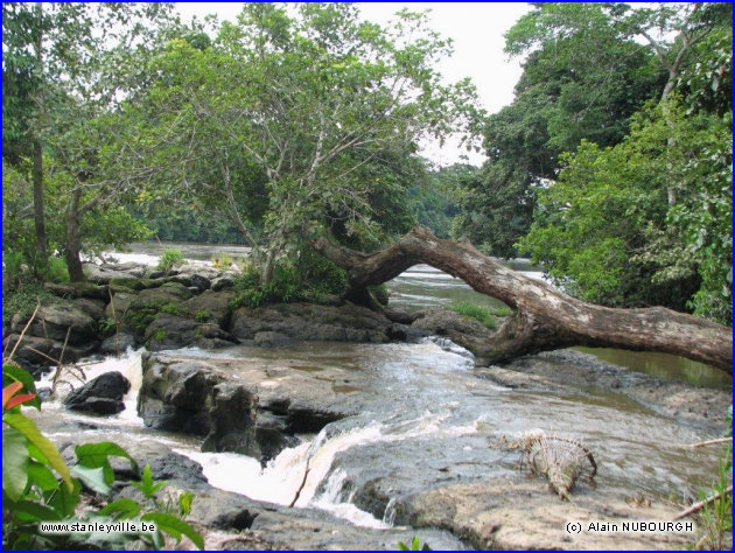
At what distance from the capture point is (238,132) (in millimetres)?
13547

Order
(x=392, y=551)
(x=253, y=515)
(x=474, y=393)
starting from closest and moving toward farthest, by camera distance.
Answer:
(x=392, y=551) → (x=253, y=515) → (x=474, y=393)

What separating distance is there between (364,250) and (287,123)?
563 cm

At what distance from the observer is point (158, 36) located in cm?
1491

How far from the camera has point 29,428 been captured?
2.39 m

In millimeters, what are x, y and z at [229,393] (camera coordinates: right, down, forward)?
(-1752, 1486, 7801)

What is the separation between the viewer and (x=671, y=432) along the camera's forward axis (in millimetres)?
7328

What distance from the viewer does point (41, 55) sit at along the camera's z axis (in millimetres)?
13352

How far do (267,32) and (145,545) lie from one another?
12.5 m

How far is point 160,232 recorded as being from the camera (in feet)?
151

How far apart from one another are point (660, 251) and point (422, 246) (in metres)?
4.76

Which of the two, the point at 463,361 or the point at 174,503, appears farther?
the point at 463,361

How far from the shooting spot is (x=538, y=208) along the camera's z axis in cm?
2105

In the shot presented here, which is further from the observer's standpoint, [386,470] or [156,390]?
[156,390]

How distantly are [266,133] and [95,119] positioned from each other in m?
3.57

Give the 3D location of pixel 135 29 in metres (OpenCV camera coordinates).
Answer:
(-5.50, -5.86, 14.62)

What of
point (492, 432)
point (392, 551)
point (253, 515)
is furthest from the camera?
point (492, 432)

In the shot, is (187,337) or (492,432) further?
(187,337)

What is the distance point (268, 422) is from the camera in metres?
7.37

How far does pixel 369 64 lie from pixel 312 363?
598 cm

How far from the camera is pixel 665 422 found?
305 inches

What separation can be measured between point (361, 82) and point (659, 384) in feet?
25.9

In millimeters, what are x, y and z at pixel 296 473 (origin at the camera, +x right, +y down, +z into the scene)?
(-752, 2094, 6555)
